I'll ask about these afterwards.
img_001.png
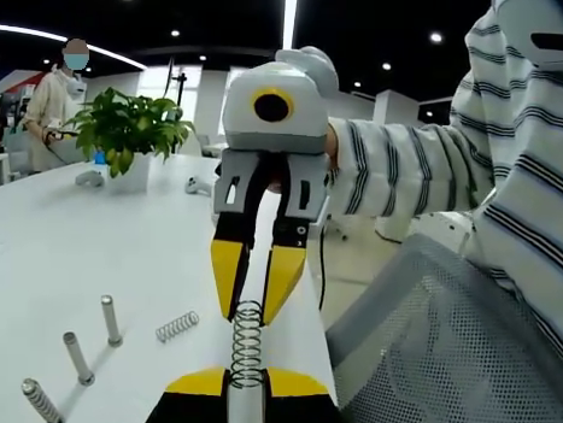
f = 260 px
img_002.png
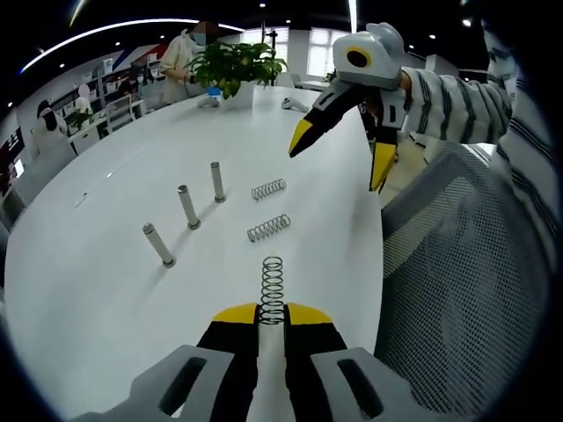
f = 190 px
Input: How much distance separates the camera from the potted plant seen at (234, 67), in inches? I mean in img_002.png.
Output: 20.0 inches.
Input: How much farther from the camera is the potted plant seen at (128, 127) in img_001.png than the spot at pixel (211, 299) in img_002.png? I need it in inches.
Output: 17.0 inches.
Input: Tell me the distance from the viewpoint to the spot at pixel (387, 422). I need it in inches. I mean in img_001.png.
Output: 6.5 inches.
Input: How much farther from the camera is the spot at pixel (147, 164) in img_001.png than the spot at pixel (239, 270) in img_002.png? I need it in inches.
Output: 20.8 inches.
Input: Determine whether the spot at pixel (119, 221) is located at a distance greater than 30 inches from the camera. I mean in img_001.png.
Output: Nope.
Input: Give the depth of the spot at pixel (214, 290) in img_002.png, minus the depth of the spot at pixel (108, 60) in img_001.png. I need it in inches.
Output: -152.5 inches.
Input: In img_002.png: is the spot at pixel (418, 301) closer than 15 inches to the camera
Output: Yep.
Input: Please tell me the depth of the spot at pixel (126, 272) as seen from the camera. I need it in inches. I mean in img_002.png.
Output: 6.4 inches.
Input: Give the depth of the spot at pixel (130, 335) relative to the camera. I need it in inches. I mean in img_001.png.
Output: 8.3 inches.
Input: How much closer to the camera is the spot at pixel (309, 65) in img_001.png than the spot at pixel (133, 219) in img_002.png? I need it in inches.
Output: 2.2 inches.
